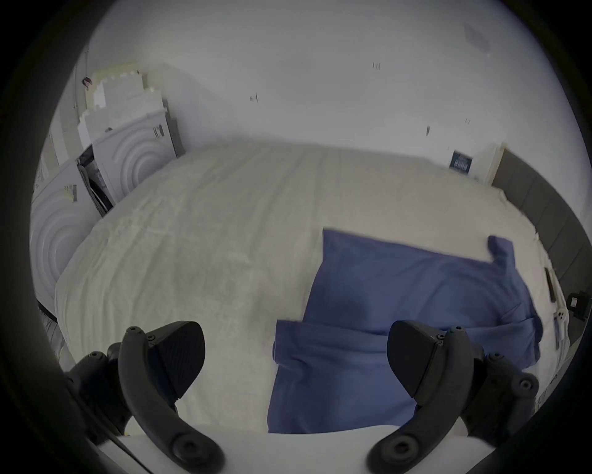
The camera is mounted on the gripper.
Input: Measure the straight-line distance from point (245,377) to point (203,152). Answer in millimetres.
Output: Straight line: 1010 millimetres.
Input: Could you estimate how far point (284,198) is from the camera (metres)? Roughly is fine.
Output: It's about 0.42 metres away.
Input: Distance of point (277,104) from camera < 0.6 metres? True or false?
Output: false
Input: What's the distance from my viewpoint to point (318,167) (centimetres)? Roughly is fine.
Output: About 57 centimetres.
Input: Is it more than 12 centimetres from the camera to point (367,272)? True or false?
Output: true
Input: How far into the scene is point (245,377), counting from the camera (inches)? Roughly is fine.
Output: Its depth is about 7 inches.
